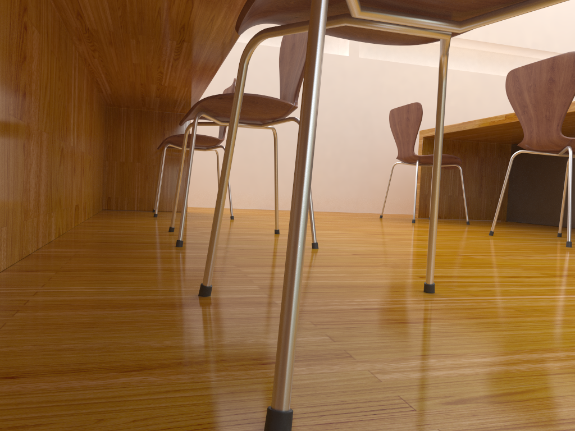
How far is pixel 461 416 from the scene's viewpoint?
0.35 meters

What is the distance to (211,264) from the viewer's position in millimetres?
689

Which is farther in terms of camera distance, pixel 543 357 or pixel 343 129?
pixel 343 129

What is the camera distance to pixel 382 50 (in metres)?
4.15

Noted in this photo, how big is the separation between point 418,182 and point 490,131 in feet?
2.07

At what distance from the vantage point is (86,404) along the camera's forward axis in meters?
0.34

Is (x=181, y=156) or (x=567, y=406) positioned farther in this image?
(x=181, y=156)

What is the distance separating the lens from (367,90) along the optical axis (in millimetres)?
3903

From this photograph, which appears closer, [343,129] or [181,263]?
[181,263]

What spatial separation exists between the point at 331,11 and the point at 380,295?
42cm

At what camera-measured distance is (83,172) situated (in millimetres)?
1816

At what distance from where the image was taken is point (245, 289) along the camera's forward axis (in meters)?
0.76

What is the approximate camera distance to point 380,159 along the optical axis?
13.0 feet

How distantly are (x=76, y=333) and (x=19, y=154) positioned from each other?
54 centimetres

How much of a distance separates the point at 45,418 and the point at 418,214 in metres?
3.30

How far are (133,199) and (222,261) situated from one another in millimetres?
1860

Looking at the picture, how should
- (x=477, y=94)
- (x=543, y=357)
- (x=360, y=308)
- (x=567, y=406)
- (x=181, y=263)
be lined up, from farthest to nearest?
(x=477, y=94)
(x=181, y=263)
(x=360, y=308)
(x=543, y=357)
(x=567, y=406)

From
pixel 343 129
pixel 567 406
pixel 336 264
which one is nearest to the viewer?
pixel 567 406

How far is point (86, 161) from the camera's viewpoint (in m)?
1.89

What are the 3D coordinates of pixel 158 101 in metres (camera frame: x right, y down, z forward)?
(-0.63, -0.56, 2.43)

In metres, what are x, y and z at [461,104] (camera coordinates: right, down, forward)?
(1.44, -0.93, 4.14)

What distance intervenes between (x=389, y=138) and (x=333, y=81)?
2.10ft

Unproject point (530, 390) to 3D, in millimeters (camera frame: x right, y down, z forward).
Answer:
(198, 143, 406)
